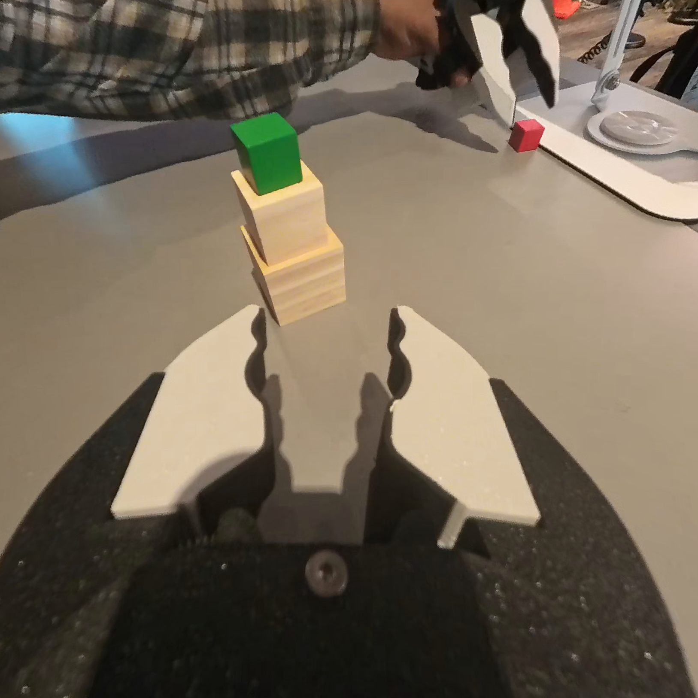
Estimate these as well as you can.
In this picture, how far from the camera is point 627,62? Answer in a sentence.
I'd estimate 86.3 inches.

Tell me if point 425,184 is beyond 8 inches from the camera. Reply YES or NO.
YES

From the camera's point of view, how much farther is point 532,288 than point 457,531? Answer in a sentence.
My estimate is 7.2 inches.

Point 644,319 — depth? Answer in a sentence.
It's roughly 9.1 inches from the lens.

Depth of point 687,241 from the viewer? Tell me briefly.
Looks like 10.6 inches.

Where along the depth axis is point 561,219, counting from the camera? Tell me briefly.
Somewhere near 11.3 inches.

Checking: how far is point 425,184 from point 457,531? Tell me briefly.
Approximately 12.6 inches.

